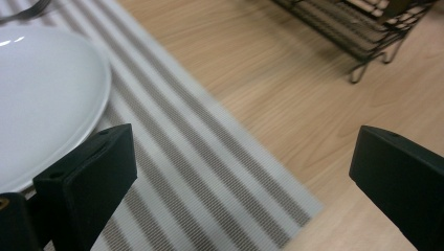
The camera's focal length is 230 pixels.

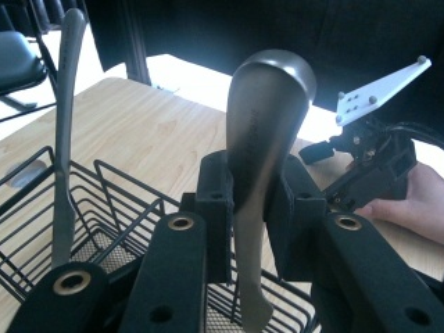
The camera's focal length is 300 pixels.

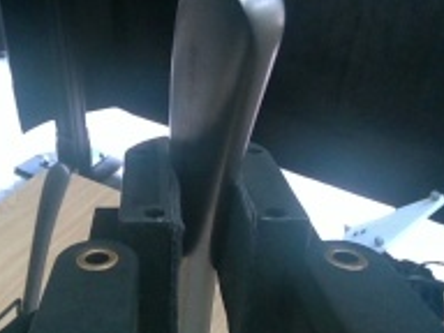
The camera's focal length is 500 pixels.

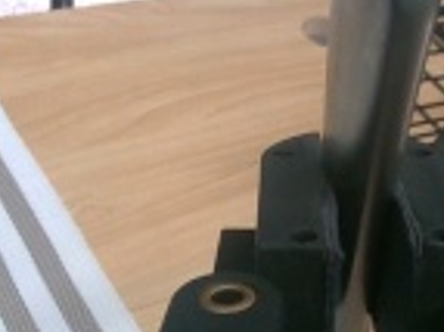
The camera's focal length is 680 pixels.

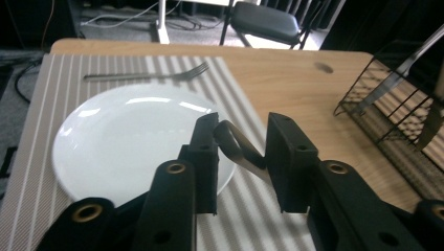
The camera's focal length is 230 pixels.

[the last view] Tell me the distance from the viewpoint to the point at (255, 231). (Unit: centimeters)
23.3 centimetres
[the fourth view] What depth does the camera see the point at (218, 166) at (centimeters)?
38.6 centimetres
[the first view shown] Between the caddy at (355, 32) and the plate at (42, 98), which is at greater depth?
the caddy
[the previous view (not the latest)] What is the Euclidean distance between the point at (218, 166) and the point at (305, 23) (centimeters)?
19.0 centimetres
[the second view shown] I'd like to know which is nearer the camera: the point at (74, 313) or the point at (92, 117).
the point at (74, 313)
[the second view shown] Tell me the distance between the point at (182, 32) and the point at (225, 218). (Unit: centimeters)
151.2 centimetres
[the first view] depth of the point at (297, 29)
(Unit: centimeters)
29.8 centimetres
